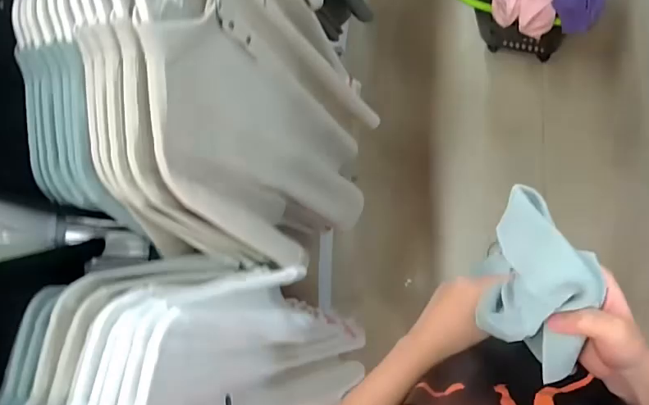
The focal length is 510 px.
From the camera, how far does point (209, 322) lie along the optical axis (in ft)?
1.79

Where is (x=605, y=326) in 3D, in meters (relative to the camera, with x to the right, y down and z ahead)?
(0.174, 0.079, 0.277)

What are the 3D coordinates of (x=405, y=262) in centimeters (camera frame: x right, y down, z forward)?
(24.7, 18.3, 153.6)

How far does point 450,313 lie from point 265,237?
27.4cm

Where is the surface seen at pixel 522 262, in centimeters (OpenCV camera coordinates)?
(12.3, 3.8, 29.9)

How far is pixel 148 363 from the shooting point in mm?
474

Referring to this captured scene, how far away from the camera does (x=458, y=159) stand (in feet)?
5.00

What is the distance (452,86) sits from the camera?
1.56 metres

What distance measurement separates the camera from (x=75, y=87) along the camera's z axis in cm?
52.0

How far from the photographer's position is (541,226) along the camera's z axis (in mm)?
295

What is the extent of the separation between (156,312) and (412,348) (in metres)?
0.27

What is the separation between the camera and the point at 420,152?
1536 millimetres

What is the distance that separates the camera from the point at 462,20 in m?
1.57

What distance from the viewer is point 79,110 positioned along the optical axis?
1.723 ft
